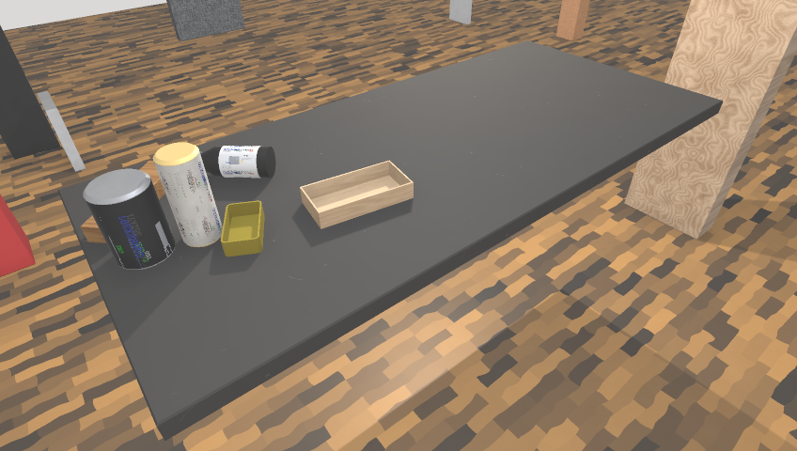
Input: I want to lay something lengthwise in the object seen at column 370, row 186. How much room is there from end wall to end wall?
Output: 15 cm
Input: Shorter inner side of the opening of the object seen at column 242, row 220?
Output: 4 cm
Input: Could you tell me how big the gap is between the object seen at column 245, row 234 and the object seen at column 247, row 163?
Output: 8 cm
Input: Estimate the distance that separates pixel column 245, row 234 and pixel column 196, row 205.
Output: 8 cm
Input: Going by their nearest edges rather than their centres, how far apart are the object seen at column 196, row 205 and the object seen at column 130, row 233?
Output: 1 cm
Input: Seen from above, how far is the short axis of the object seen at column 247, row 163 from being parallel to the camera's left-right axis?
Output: 86 deg
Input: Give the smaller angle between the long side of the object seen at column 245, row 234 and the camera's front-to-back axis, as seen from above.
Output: 9 deg
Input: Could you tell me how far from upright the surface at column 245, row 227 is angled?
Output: 90 deg
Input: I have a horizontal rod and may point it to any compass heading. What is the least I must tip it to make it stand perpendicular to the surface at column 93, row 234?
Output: 0 deg
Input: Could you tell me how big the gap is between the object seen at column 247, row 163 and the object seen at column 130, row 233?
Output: 14 cm
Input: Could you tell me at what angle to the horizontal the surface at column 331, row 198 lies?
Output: 1 deg
